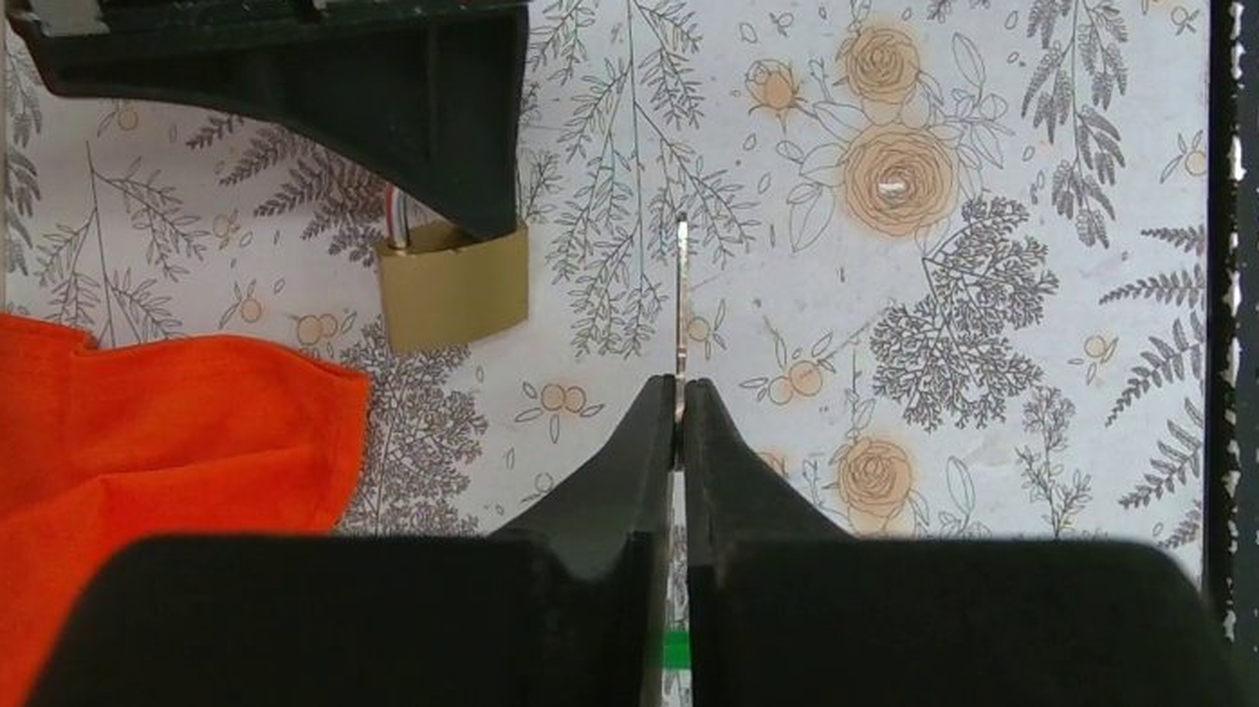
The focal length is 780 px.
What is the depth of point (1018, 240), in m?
0.27
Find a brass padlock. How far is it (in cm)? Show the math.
Location: (451, 276)
Edges: (379, 270), (527, 270)
Size in the image = 527 − 379 = 148 px
Physical size ≈ 4.8 cm
Depth = focal length × physical size ÷ size in the image = 780 × 4.8 ÷ 148 = 25.3 cm
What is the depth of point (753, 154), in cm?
27.8
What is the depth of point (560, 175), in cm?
28.3
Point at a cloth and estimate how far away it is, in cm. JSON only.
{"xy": [96, 448], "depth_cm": 28.4}
